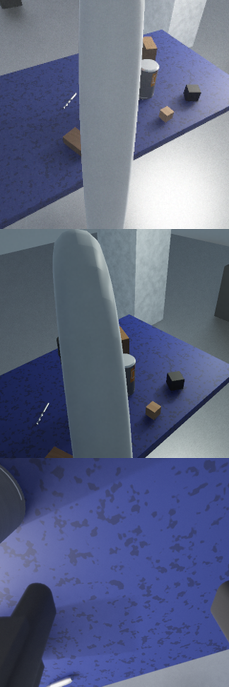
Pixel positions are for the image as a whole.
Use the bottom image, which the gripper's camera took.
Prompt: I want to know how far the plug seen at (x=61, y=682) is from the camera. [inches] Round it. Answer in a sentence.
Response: The camera sees the plug seen at (x=61, y=682) at a depth of 13 in.

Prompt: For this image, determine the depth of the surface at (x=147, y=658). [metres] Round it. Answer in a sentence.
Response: From where the picture was taken, the surface at (x=147, y=658) is about 0.31 m away.

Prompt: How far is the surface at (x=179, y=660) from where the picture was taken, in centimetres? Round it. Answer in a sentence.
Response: In camera coordinates, the surface at (x=179, y=660) has a depth of 32 cm.

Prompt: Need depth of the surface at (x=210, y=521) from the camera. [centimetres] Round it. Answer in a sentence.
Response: The distance from the camera to the surface at (x=210, y=521) is 19 cm.

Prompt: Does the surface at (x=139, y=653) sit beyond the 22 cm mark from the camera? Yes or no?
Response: Yes

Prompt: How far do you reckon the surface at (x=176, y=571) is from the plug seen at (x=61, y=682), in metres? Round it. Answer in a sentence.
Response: The distance of the surface at (x=176, y=571) from the plug seen at (x=61, y=682) is about 0.26 m.

